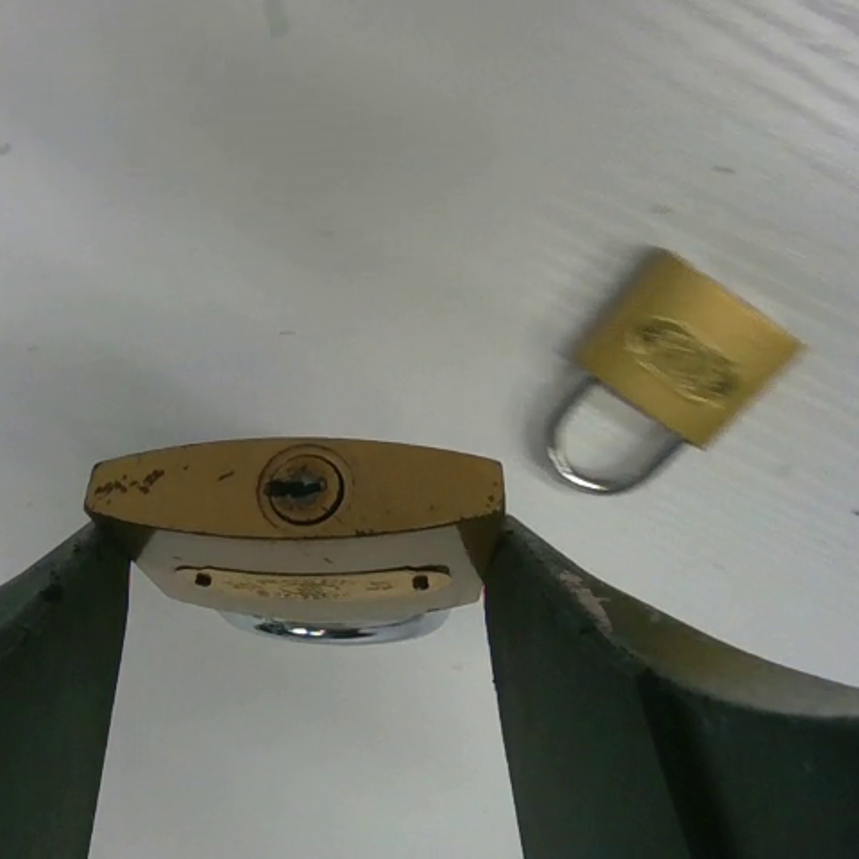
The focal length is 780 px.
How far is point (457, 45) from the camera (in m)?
0.168
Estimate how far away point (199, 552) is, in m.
0.127
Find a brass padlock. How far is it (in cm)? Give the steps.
Position in the image: (682, 349)
Endpoints: (573, 485), (732, 296)
Span in pixels = sqrt((732 - 573)**2 + (485 - 296)**2) = 247 px
Physical span ~ 5.8 cm
Distance from the camera = focal length * physical span / span in pixels = 780 * 5.8 / 247 = 18.3 cm
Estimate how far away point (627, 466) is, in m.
0.193
